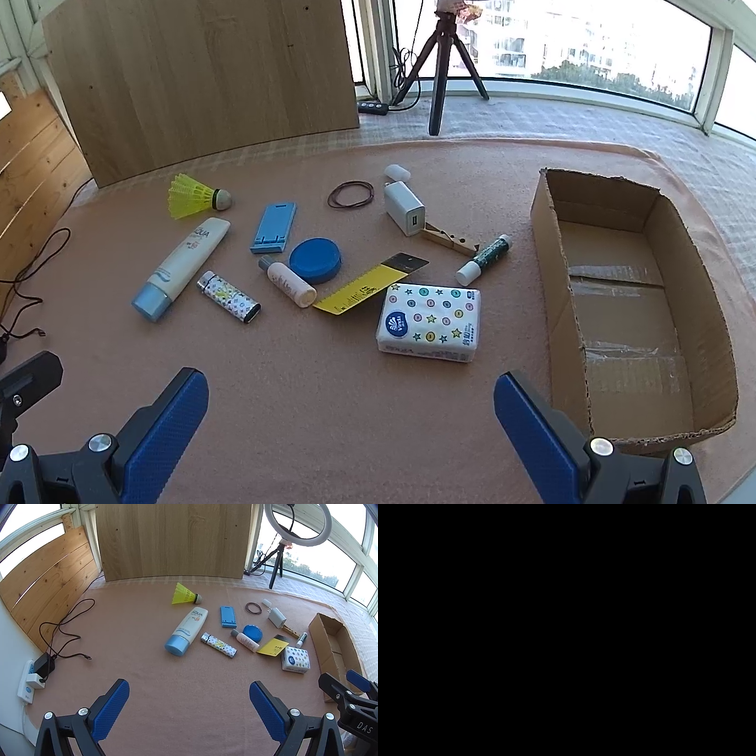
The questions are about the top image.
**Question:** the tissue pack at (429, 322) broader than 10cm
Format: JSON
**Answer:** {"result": false}

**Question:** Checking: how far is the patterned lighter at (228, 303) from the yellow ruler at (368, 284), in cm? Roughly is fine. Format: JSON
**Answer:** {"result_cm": 13}

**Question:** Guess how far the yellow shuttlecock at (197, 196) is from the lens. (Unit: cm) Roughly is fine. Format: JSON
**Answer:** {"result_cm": 40}

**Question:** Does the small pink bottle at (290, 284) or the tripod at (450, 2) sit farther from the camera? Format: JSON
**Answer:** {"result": "tripod"}

